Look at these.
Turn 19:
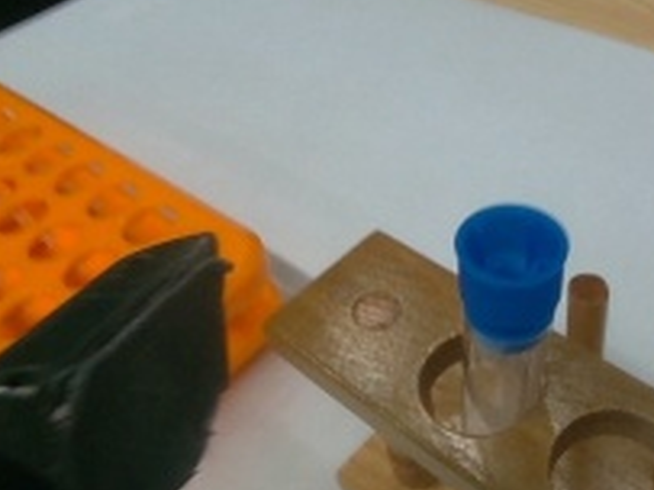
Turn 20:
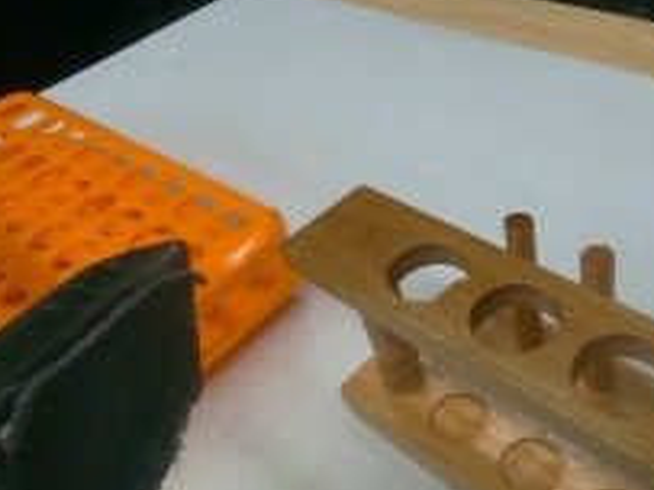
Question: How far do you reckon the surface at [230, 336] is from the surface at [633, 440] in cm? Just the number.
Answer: 18.5

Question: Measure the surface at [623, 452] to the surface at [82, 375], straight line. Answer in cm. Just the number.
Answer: 10.7

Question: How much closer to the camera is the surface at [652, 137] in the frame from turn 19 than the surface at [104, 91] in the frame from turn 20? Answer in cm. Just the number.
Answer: 25.2

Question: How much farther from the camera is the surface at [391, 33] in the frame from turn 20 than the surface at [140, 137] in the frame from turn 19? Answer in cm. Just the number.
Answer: 12.1

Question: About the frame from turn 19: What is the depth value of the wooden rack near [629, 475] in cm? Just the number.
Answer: 11.4

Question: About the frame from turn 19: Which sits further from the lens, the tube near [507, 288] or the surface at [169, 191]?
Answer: surface at [169, 191]

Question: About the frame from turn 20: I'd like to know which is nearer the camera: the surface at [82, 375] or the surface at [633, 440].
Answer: surface at [82, 375]

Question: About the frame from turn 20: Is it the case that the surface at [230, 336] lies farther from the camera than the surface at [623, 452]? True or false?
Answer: true

